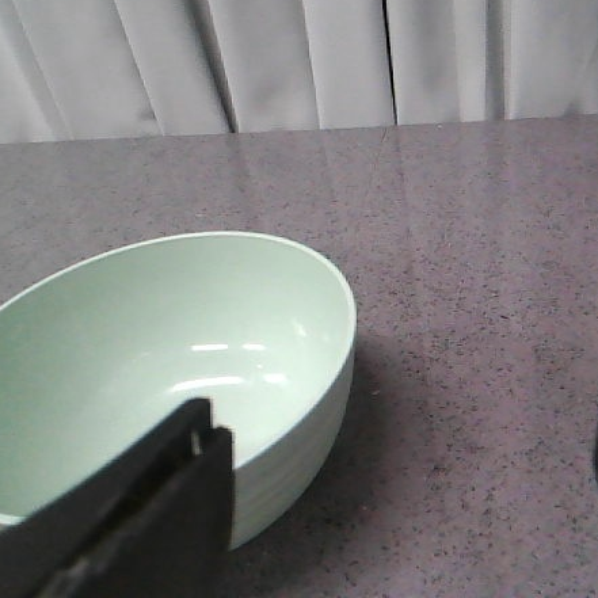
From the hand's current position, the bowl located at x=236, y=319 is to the left.
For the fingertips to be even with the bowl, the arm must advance 0.276 metres.
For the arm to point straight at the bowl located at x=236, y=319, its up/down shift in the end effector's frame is 0.111 metres down.
